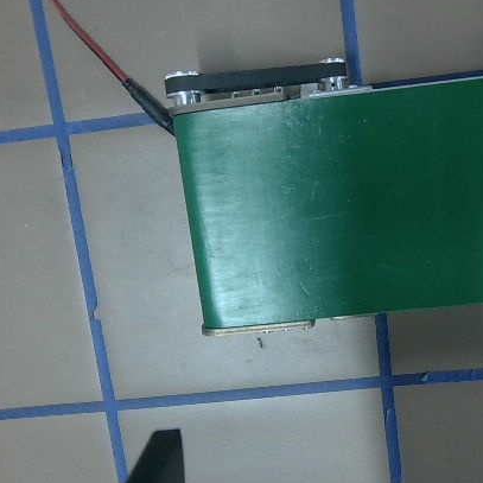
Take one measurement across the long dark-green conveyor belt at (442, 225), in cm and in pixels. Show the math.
Physical size ≈ 14.6 cm
Edges: (426, 84), (451, 303)
Size in pixels = √((451 − 426)² + (303 − 84)²) = 220 px
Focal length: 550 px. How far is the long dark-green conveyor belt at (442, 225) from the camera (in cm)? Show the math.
Depth = focal length × physical size ÷ size in pixels = 550 × 14.6 ÷ 220 = 36.5 cm
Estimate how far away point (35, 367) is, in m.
0.477
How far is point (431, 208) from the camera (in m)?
0.366
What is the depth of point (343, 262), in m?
0.374
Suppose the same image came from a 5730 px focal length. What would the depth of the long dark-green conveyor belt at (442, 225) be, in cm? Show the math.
Depth = focal length × physical size ÷ size in pixels = 5730 × 14.6 ÷ 220 = 380.3 cm
